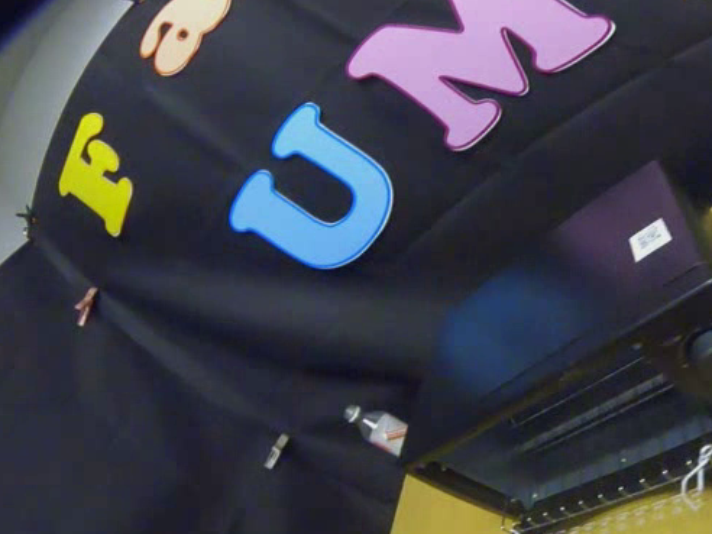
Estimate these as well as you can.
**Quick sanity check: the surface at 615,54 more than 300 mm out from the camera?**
Yes

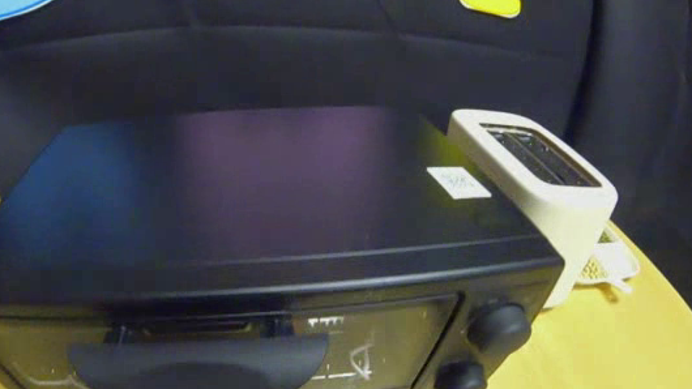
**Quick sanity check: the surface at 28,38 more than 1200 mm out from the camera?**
No

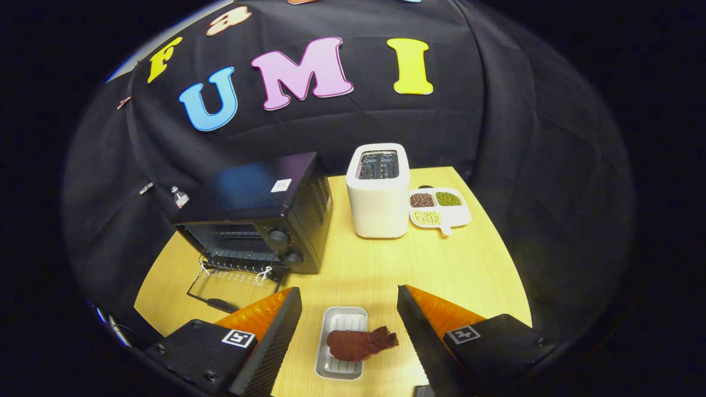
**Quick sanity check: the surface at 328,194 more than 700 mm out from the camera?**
No

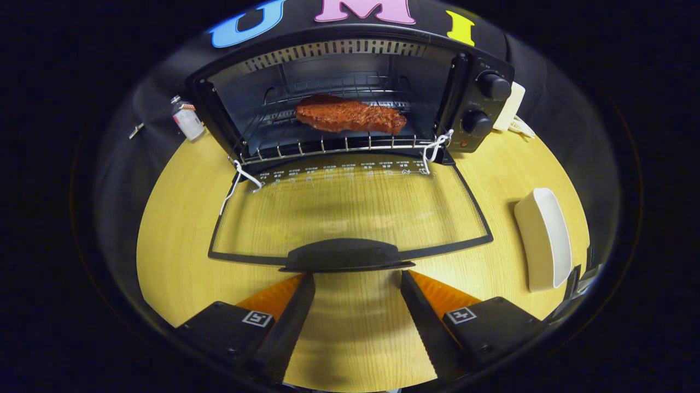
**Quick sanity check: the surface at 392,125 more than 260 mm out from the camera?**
No

